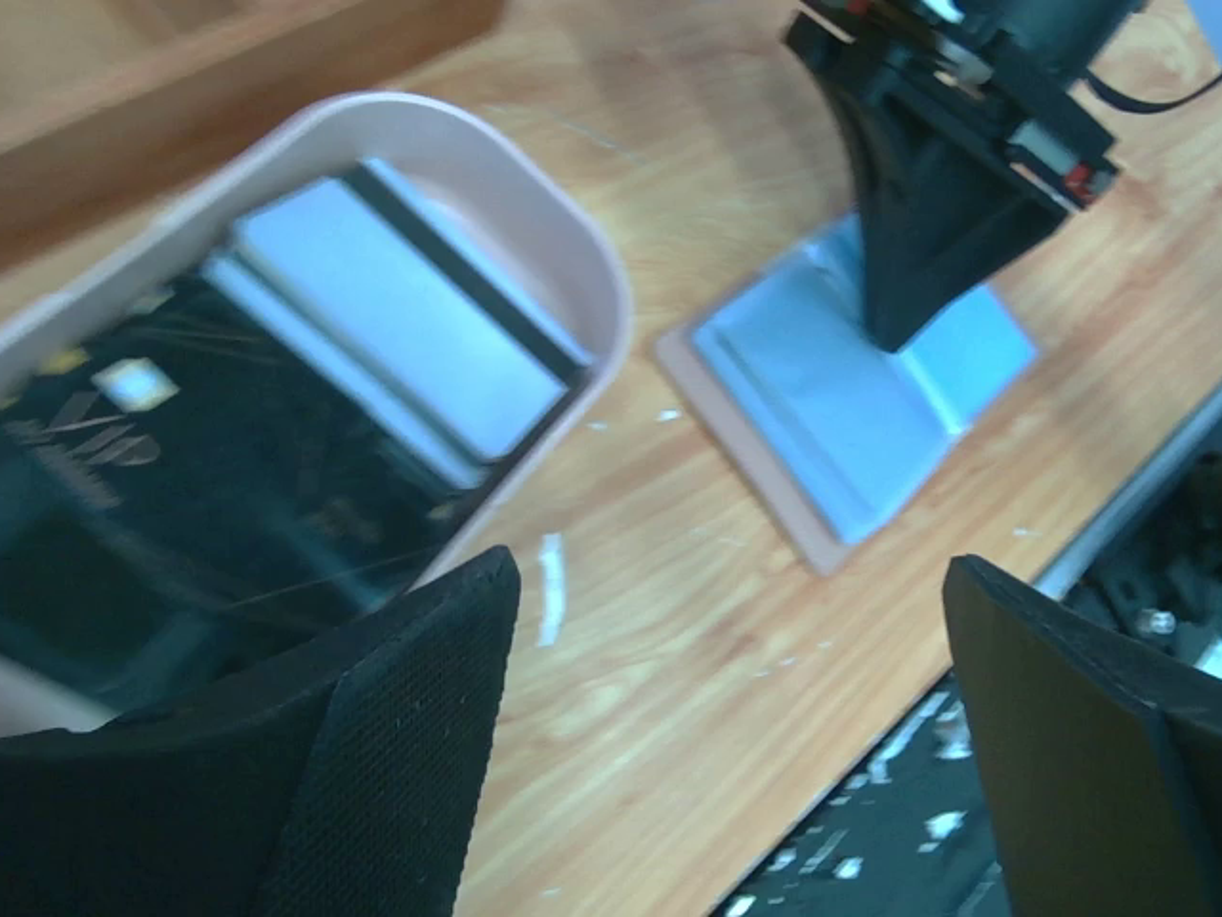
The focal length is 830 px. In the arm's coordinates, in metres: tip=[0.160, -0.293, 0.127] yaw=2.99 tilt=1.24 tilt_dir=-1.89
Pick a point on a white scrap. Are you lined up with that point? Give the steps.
White scrap: at (550, 554)
Where the gripper would land if lowered vertically: (559, 637)
Error right in the picture ≈ -0.005 m
Error up in the picture ≈ 0.026 m
Picture right, in the arm's axes = (cos(yaw), sin(yaw)) = (cos(2.99), sin(2.99)) = (-0.989, 0.151)
Picture up, in the arm's axes = (-sin(yaw), cos(yaw)) = (-0.151, -0.989)
Move = error right × picture right + error up × picture up = -0.005 × (-0.989, 0.151) + 0.026 × (-0.151, -0.989) = (0.001, -0.026) m
Target = tip + move = (0.160, -0.293) + (0.001, -0.026) = (0.161, -0.319) m
Distance to move = √(0.001² + (-0.026)²) = 0.026 m
Lined up (within 0.02 m)? 0.026 ≥ 0.02, so no
